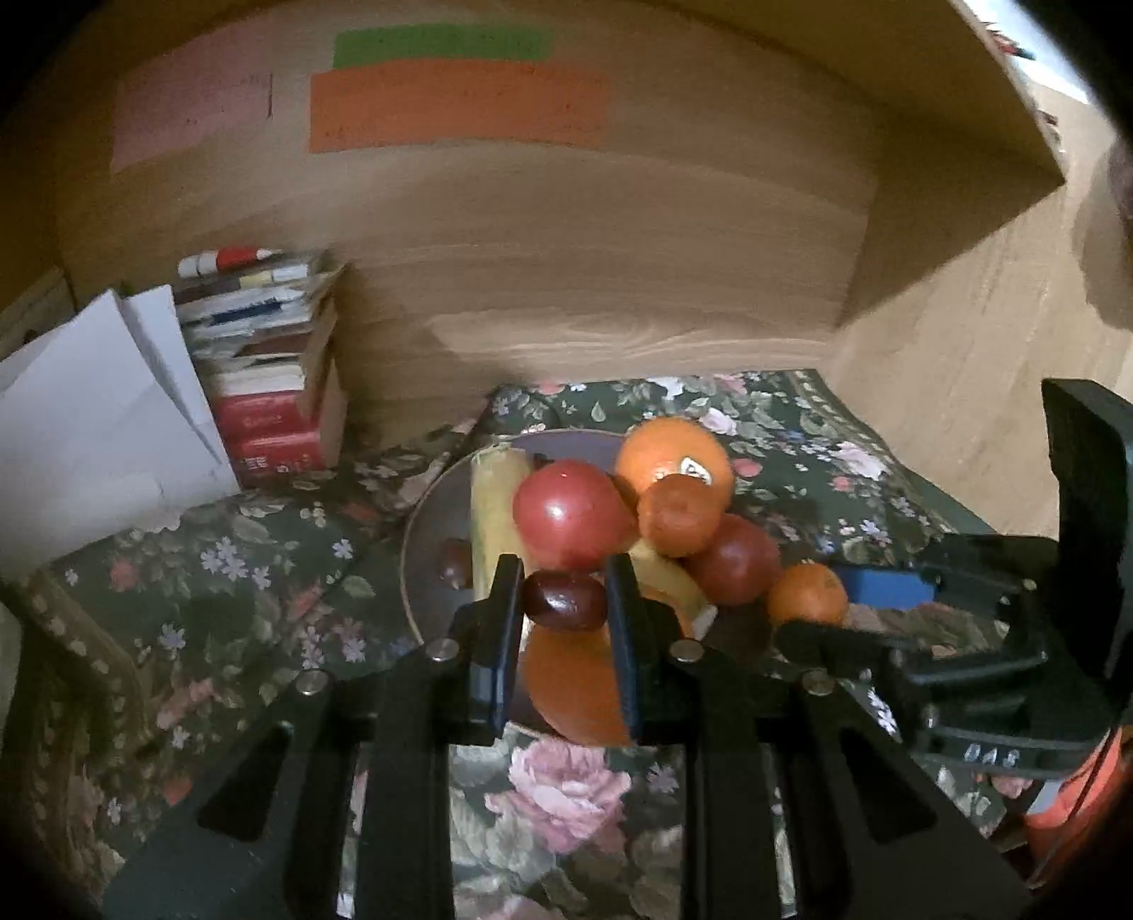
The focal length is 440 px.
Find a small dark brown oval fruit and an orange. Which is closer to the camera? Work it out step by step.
Small dark brown oval fruit: at (568, 601), depth ~ 11.4 cm
Orange: at (663, 449), depth ~ 21.7 cm
Compare the depths: 11.4 < 21.7
Closer to the camera: small dark brown oval fruit
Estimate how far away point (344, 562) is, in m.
0.199
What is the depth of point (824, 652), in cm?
12.1
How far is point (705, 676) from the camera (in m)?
0.069
